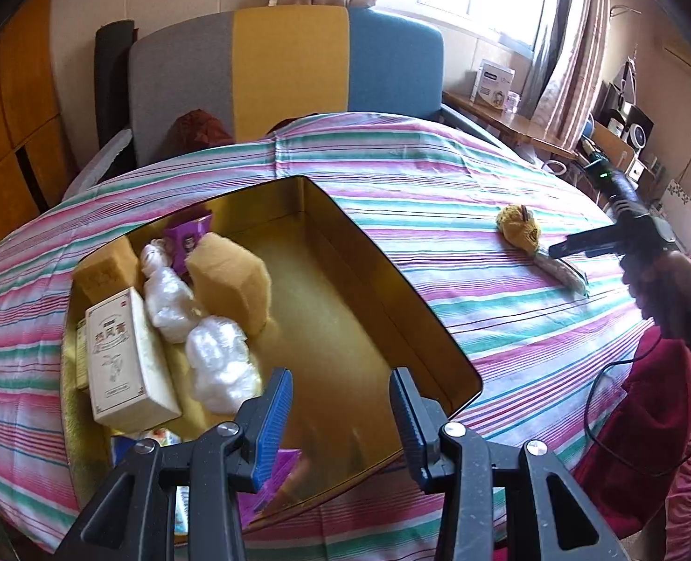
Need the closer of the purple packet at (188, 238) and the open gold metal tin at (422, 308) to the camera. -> the open gold metal tin
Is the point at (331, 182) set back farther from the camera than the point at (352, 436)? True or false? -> true
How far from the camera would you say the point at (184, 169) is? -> 39.9 centimeters
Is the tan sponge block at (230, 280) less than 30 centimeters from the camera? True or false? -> true
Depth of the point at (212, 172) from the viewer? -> 39.3 centimeters
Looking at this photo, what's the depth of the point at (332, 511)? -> 14.2 centimeters
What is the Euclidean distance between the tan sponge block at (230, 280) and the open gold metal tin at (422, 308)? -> 13.3 centimeters
